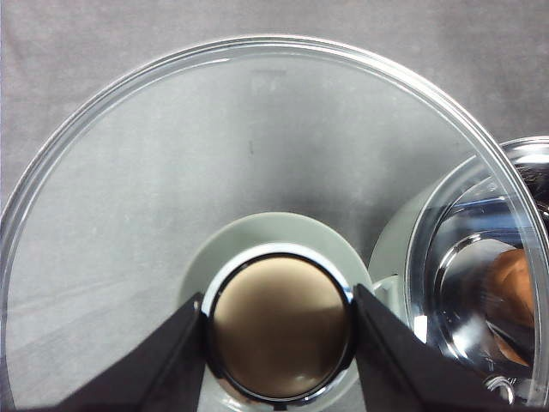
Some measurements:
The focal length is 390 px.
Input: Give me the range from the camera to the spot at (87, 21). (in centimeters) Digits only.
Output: 50.9
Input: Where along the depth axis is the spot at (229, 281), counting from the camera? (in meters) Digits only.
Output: 0.109
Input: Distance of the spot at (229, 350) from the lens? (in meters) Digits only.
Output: 0.105
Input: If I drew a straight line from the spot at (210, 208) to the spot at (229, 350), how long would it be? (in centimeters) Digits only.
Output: 33.3
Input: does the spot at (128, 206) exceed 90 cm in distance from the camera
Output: No
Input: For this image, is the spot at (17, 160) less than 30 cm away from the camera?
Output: No
